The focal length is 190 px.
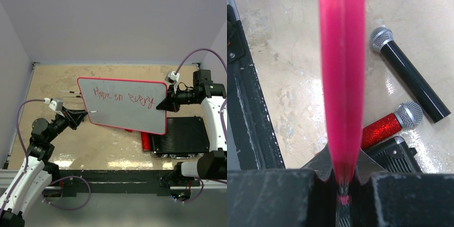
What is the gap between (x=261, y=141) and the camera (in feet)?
1.510

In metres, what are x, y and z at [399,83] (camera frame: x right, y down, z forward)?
(0.127, -0.063, 0.393)

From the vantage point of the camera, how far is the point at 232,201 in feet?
0.097

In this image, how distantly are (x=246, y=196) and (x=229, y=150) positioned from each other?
0.532m

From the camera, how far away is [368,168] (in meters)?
0.085

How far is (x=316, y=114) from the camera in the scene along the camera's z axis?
0.436 metres

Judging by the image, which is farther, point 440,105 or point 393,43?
point 393,43

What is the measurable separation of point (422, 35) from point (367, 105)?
0.195 metres

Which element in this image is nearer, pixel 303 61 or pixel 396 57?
pixel 396 57

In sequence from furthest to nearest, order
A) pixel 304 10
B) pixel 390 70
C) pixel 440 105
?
pixel 304 10
pixel 390 70
pixel 440 105

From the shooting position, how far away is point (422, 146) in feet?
1.167

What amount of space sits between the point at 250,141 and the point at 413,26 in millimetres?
474

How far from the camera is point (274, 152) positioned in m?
0.445

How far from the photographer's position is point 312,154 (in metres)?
0.419

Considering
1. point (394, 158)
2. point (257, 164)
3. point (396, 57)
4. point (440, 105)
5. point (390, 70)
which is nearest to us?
point (394, 158)

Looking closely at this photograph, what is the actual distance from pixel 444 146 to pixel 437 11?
0.293m

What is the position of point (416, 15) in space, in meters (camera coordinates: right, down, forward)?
(0.170, -0.220, 0.413)

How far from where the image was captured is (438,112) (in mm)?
331

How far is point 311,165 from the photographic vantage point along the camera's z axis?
0.085m

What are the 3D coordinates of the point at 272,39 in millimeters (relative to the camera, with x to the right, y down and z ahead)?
(-190, -205, 522)

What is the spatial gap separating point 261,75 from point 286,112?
137 millimetres

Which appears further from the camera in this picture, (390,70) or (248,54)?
(248,54)

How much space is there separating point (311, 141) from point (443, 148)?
27.3cm
